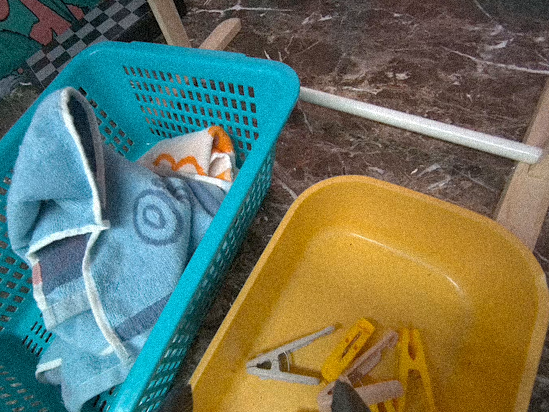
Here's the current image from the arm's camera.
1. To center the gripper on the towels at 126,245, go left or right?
Left
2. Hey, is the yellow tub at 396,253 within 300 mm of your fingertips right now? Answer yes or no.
Yes
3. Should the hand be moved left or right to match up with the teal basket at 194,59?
Left
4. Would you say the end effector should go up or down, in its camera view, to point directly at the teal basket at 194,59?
Up
